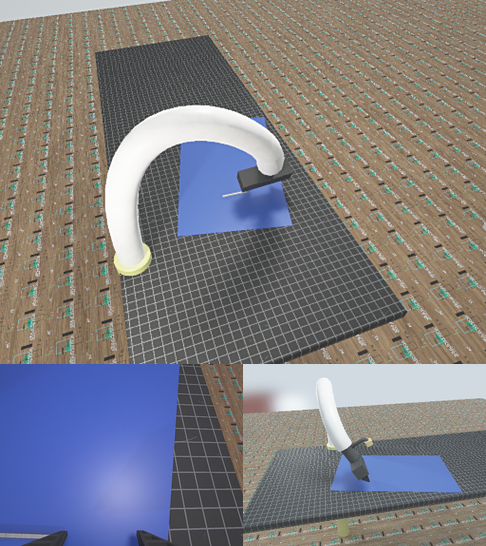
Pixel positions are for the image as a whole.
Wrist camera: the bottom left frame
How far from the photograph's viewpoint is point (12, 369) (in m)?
0.222

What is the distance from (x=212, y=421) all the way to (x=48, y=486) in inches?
9.08

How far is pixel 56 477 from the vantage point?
170mm

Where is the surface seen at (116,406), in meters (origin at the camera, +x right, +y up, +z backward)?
(-0.007, 0.068, -0.217)

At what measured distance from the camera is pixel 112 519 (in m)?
0.160

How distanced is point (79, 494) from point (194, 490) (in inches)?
5.15

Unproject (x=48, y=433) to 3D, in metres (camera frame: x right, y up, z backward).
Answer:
(-0.090, 0.026, -0.189)

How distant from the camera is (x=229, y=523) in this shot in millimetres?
175

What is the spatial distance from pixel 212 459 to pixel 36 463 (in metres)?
0.214

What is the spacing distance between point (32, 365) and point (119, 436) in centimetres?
17.6

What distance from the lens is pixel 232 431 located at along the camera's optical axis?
1.204 metres

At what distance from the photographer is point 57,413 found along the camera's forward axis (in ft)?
0.663

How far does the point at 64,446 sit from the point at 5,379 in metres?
0.138

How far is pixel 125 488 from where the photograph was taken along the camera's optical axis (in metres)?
0.175

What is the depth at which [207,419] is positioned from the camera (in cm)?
22.8

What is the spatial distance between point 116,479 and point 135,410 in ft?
0.335

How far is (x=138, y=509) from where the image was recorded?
167 mm

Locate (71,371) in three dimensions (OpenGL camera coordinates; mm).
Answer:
(-75, 126, -233)
